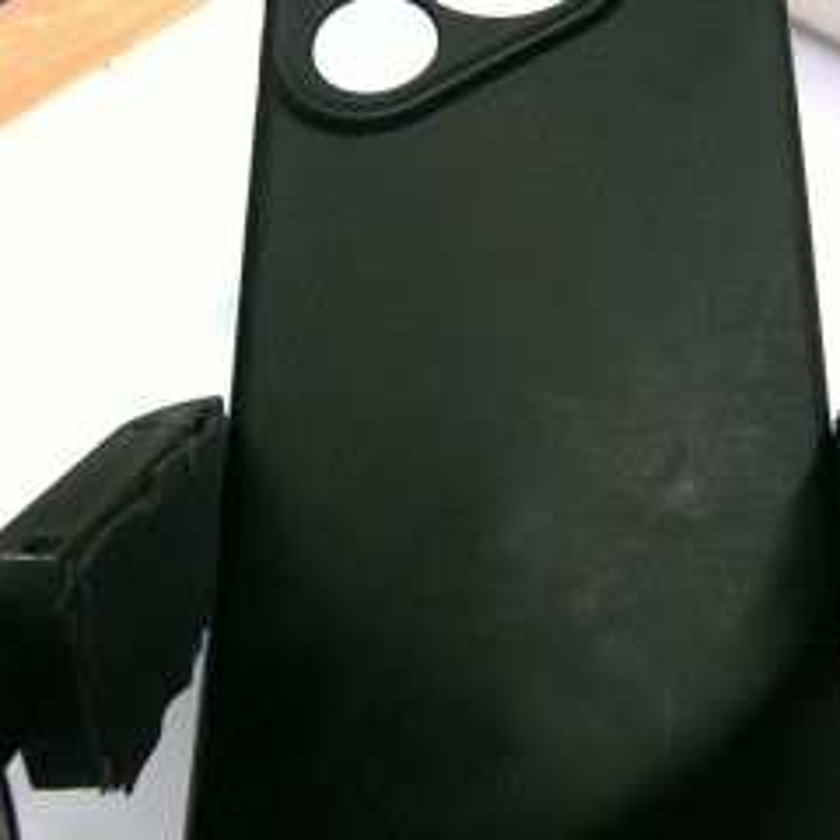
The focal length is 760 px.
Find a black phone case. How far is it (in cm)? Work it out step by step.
Location: (533, 649)
Endpoints: (236, 420), (827, 420)
Apparent size = 827 - 236 = 591 px
True size: about 6.9 cm
Distance from the camera = focal length * true size / apparent size = 760 * 6.9 / 591 = 8.9 cm
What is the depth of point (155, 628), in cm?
7.5
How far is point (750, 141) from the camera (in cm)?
9.5
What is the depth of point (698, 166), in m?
0.095
